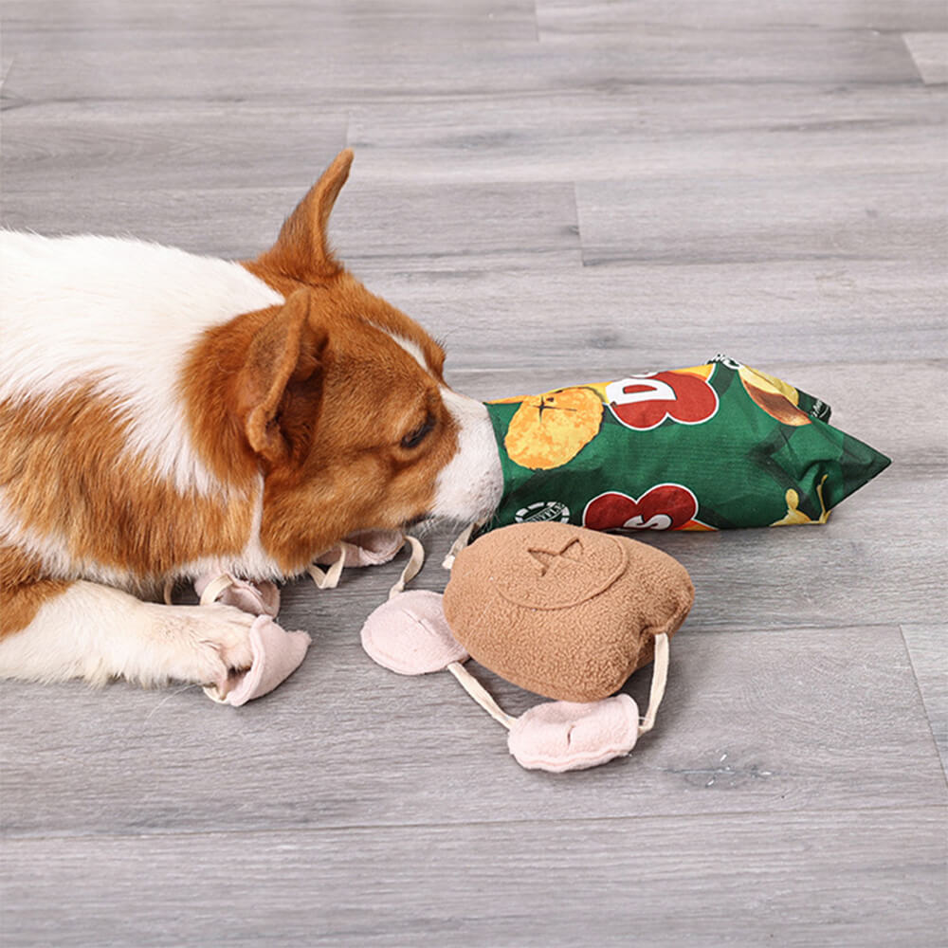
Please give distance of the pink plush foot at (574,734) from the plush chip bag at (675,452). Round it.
approximately 19 centimetres
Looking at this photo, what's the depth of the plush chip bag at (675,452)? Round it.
approximately 103 centimetres
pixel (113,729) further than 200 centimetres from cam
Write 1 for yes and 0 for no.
0
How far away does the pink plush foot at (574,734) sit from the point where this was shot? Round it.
approximately 95 centimetres
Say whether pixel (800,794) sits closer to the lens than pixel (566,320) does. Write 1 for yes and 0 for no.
1
